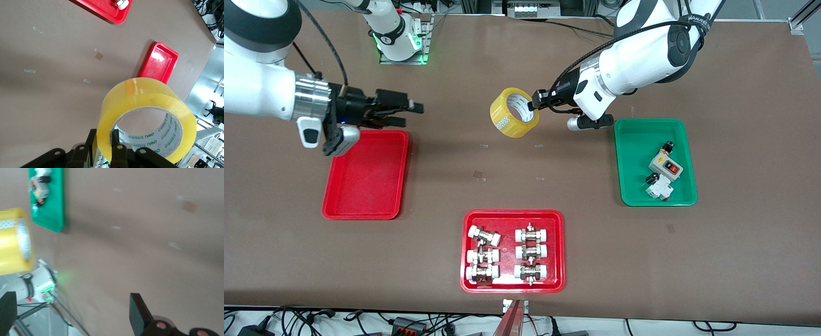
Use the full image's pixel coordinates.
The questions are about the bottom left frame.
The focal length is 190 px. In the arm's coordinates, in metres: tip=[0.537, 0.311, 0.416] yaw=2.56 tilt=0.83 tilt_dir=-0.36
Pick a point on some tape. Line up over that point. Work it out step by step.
Tape: pixel (6, 241)
Spot straight below the gripper: (214, 216)
Error right in the image ≈ -0.221 m
Error up in the image ≈ -0.013 m
Image right, in the arm's axes = (cos(yaw), sin(yaw)) = (cos(2.56), sin(2.56)) = (-0.836, 0.549)
Image up, in the arm's axes = (-sin(yaw), cos(yaw)) = (-0.549, -0.836)
Move = error right × image right + error up × image up = -0.221 × (-0.836, 0.549) + (-0.013) × (-0.549, -0.836) = (0.192, -0.110) m
New position = tip + move = (0.537, 0.311) + (0.192, -0.110) = (0.729, 0.201) m
Length of the move = √(0.192² + (-0.110)²) = 0.221 m
Lined up already (within 0.02 m)? 0.221 ≥ 0.02, so no
